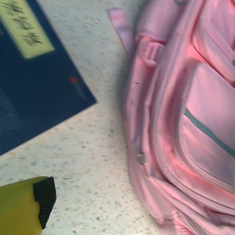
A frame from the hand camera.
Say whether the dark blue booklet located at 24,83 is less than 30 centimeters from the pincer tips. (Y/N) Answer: Y.
